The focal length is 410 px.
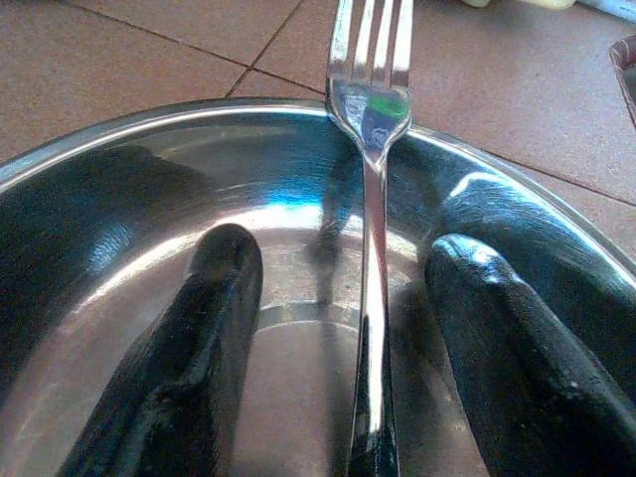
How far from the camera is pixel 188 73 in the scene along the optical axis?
0.521 feet

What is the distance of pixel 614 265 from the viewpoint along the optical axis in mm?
104

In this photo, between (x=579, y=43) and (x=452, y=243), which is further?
(x=579, y=43)

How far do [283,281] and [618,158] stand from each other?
0.175 metres

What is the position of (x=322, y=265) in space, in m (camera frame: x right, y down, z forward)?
(0.000, 0.008, 0.120)

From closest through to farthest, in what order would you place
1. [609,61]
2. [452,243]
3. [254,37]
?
[452,243] < [254,37] < [609,61]

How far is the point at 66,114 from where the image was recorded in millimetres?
135

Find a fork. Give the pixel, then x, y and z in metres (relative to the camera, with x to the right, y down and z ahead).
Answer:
(374, 248), at (0.013, 0.003, 0.104)

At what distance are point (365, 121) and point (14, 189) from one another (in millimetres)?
89

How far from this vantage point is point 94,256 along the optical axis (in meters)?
0.102

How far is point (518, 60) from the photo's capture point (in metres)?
0.217

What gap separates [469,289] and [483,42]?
19.2cm

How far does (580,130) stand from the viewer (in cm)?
19.3

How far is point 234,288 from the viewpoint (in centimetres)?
7.8

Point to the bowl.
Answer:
(118, 158)

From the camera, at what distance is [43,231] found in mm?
92

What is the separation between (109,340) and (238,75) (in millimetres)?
115

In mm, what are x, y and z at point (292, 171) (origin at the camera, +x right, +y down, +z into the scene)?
(-9, -21, 124)

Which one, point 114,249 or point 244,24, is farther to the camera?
point 244,24
